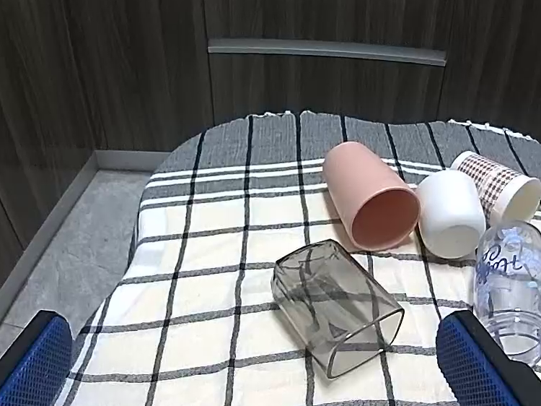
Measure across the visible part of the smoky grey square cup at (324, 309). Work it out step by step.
Actual size ~ 7.4 cm
Edges: (291, 333), (372, 277)
Size in pixels = sqrt((372 - 291)**2 + (333 - 277)**2) = 98 px
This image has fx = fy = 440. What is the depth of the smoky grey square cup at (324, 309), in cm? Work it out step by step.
Depth = focal length * actual size / size in pixels = 440 * 7.4 / 98 = 33.2 cm
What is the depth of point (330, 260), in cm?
34.3
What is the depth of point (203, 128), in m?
1.234
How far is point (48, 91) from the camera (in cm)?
103.9
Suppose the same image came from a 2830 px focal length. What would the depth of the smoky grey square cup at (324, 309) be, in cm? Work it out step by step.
Depth = focal length * actual size / size in pixels = 2830 * 7.4 / 98 = 213.7 cm
